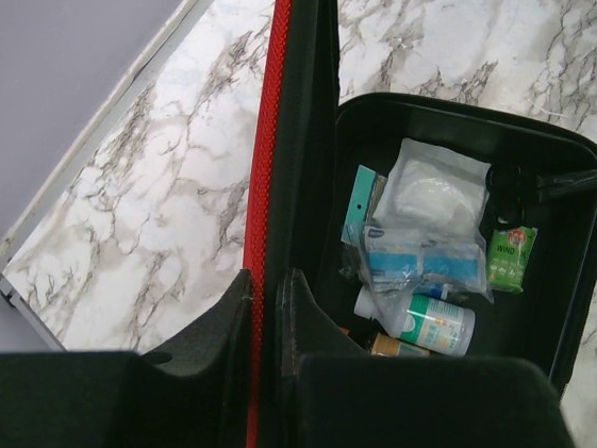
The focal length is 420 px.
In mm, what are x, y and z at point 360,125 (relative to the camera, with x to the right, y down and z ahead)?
(59, -94, 400)

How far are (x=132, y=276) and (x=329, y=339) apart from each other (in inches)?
17.57

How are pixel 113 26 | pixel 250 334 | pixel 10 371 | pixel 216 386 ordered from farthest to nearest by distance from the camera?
pixel 113 26, pixel 250 334, pixel 216 386, pixel 10 371

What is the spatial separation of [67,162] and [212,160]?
208 mm

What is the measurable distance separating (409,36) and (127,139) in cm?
35.4

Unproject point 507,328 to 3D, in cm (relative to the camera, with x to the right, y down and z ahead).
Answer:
(18.9, 9.5, 37.8)

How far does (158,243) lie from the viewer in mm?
482

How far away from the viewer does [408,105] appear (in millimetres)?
359

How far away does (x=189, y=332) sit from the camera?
3.50 inches

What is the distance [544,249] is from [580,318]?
8.9 centimetres

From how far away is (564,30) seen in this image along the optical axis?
42.2 cm

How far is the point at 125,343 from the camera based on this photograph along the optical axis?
469 millimetres

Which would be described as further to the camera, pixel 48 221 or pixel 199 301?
pixel 48 221

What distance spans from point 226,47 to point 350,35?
0.15 metres

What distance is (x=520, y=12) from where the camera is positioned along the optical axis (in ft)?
1.43

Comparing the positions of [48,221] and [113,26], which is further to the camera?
[48,221]

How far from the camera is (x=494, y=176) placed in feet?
1.27

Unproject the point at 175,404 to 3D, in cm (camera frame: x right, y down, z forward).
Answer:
(-1.4, 2.1, 4.8)

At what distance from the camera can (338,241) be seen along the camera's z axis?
40.3cm

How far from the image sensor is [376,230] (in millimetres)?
375

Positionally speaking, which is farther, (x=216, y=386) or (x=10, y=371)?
(x=216, y=386)

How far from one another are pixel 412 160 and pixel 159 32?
0.37m

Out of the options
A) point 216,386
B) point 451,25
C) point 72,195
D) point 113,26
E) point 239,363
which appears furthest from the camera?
point 72,195
